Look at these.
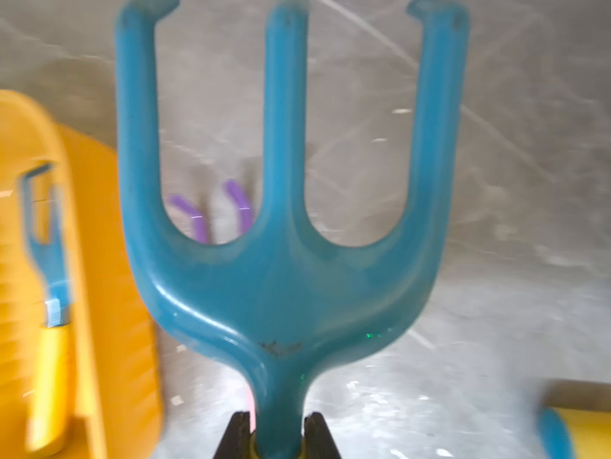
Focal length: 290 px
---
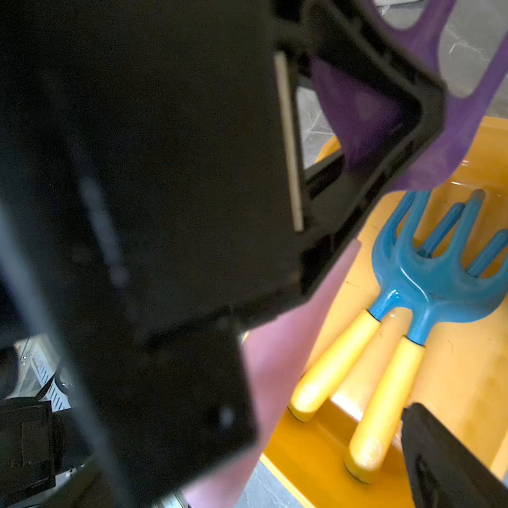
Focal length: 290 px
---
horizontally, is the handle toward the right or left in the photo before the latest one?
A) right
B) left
B) left

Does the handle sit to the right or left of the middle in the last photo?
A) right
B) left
A) right

